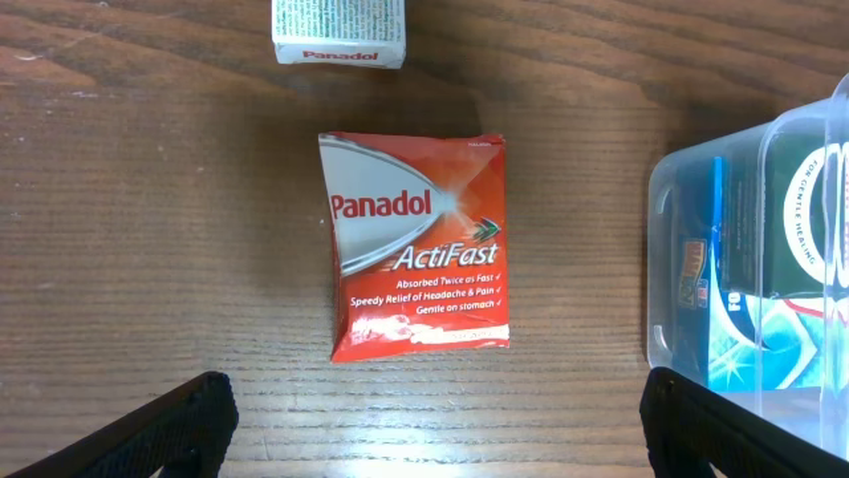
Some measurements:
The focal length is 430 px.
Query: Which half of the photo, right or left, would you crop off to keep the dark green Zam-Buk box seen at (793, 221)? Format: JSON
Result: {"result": "left"}
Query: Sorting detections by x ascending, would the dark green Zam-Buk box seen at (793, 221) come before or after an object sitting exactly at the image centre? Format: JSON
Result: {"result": "after"}
